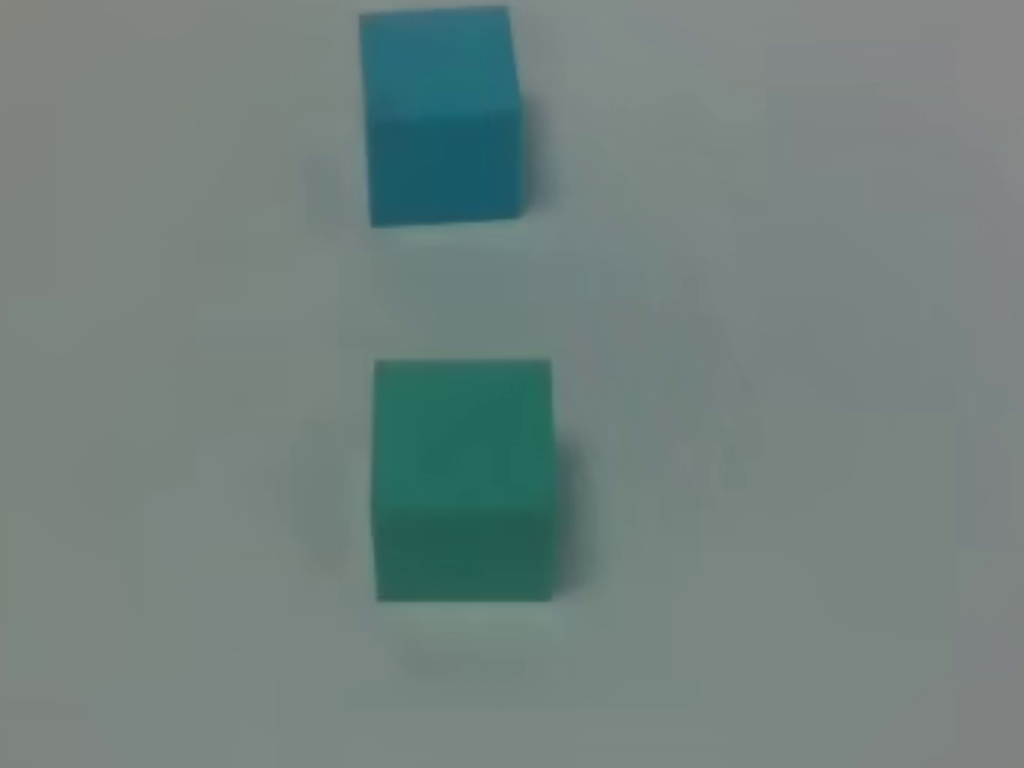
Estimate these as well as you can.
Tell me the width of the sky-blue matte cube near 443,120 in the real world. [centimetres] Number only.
4.0

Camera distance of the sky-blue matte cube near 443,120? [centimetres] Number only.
45.7

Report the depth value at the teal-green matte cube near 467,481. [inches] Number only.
15.3

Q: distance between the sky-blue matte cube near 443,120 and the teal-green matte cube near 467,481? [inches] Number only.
4.4

